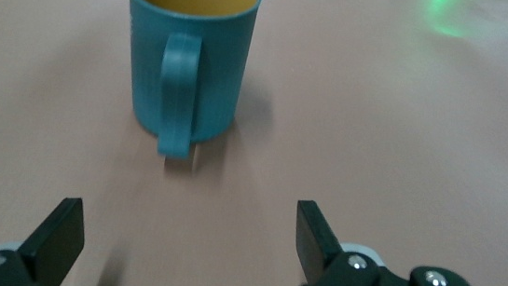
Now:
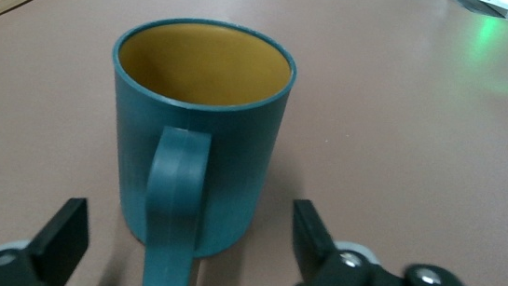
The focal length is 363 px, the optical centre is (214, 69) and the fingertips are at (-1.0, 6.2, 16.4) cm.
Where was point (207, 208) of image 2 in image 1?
[200, 96]
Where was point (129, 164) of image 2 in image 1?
[142, 72]
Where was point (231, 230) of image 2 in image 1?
[218, 120]
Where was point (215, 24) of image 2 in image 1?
out of view
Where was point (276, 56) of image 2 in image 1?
out of view
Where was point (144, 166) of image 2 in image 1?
[154, 69]
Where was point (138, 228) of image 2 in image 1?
[150, 121]
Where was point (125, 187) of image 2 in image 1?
[138, 93]
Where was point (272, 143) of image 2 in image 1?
[246, 53]
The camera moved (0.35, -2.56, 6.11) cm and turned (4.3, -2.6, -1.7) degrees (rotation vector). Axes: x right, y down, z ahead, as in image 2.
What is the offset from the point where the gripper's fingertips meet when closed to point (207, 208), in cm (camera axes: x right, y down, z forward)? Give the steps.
Same point in image 1: (200, 96)
Lens distortion: small
Corrected for the turn = (200, 96) rotated by (-4.3, 2.6, 1.7) degrees = (215, 123)
Shift in y = 123 - 208 = -85 px
Pixels from centre = 123 - 69 = 54 px
Depth = (focal length * move down - pixels from centre * move ahead) / shift = (363 * (-2.56) - 54 * 6.11) / (-85) = (-929.28 - 329.94) / (-85) = -1259.22 / (-85) = 14.8 cm
Right of the camera = (x - centre x) * depth / focal length = (207 - 214) * 14.8 / 363 = -0.3 cm
Down from the camera = (y - centre y) * depth / focal length = (208 - 69) * 14.8 / 363 = 5.7 cm
Offset = (right, down, depth) - fingertips = (-0.3, 5.7, 14.8) - (-1.0, 6.2, 16.4) = (0.7, -0.5, -1.6) cm
Would closing now pinch that exact spot? yes
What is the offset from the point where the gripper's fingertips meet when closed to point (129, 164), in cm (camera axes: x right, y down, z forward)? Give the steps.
Same point in image 1: (142, 72)
Lens distortion: small
Corrected for the turn = (142, 72) rotated by (-4.3, 2.6, 1.7) degrees = (158, 97)
Shift in y = 97 - 164 = -67 px
Pixels from centre = 97 - 69 = 28 px
Depth = (focal length * move down - pixels from centre * move ahead) / shift = (363 * (-2.56) - 28 * 6.11) / (-67) = (-929.28 - 171.08) / (-67) = -1100.36 / (-67) = 16.4 cm
Right of the camera = (x - centre x) * depth / focal length = (129 - 214) * 16.4 / 363 = -3.8 cm
Down from the camera = (y - centre y) * depth / focal length = (164 - 69) * 16.4 / 363 = 4.3 cm
Offset = (right, down, depth) - fingertips = (-3.8, 4.3, 16.4) - (-1.0, 6.2, 16.4) = (-2.8, -1.9, 0.0) cm
Would closing now pinch that exact spot? no
